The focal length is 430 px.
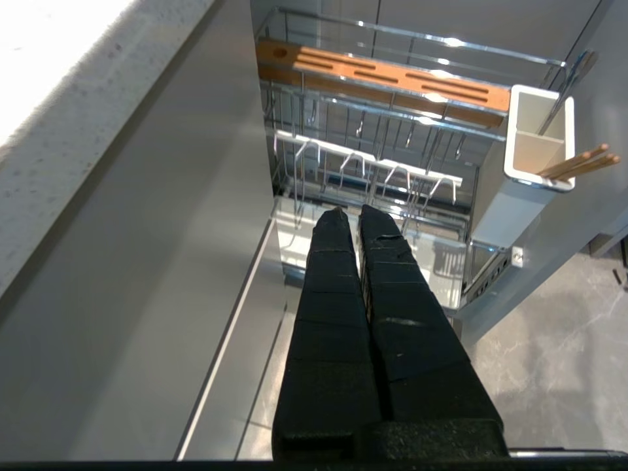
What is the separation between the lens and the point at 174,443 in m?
0.386

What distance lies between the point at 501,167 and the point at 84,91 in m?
0.465

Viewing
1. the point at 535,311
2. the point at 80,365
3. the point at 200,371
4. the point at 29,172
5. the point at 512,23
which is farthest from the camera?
the point at 535,311

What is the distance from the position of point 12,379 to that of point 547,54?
0.799 meters

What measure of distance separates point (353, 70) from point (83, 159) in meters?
0.460

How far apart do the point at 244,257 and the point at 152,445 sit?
214mm

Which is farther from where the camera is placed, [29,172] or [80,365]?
[80,365]

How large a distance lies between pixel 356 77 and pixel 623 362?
87.1 cm

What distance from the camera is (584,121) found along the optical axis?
0.528 m

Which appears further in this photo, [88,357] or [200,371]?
[200,371]

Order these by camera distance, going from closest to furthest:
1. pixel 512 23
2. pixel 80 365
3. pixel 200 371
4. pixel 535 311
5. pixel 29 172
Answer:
1. pixel 29 172
2. pixel 80 365
3. pixel 200 371
4. pixel 512 23
5. pixel 535 311

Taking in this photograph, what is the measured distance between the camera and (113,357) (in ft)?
0.825

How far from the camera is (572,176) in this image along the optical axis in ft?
1.438

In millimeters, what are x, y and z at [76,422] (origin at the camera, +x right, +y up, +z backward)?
(-131, -103, -230)

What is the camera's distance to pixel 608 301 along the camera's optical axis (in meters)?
0.992

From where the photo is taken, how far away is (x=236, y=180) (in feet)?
1.343

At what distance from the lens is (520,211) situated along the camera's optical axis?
51.7cm

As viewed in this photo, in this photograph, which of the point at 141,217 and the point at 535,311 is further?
the point at 535,311

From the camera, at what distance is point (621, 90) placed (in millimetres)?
458

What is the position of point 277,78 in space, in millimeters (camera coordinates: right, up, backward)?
(-52, 220, -595)

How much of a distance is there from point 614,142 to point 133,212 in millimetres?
467

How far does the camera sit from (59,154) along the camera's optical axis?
0.161m

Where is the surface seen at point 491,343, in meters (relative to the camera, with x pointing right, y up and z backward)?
(0.395, -0.242, -0.941)
